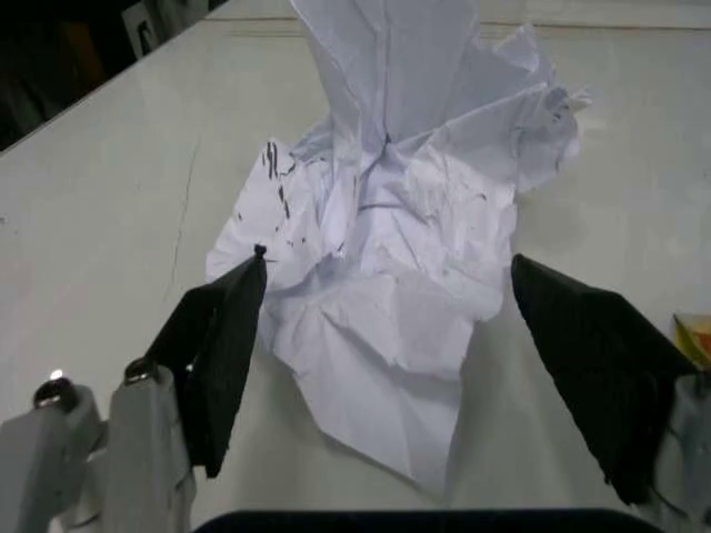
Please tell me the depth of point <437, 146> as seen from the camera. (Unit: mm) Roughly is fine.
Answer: 160 millimetres.
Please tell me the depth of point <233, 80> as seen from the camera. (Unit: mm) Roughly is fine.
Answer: 264 millimetres.
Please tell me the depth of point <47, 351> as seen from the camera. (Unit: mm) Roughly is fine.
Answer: 135 millimetres.
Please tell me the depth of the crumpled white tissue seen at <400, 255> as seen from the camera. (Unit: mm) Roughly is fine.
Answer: 147 millimetres.
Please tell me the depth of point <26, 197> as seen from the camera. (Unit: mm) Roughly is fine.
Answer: 196 millimetres.
